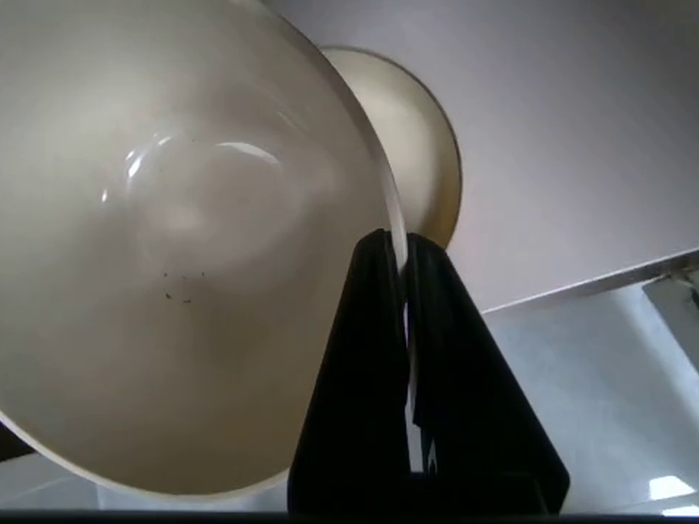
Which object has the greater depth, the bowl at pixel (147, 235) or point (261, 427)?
The bowl at pixel (147, 235).
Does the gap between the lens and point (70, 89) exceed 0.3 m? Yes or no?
No.
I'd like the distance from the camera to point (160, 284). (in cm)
~20 cm.
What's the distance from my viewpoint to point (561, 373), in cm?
~59 cm.
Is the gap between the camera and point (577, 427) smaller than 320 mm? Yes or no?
No.
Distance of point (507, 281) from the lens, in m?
~0.23 m.
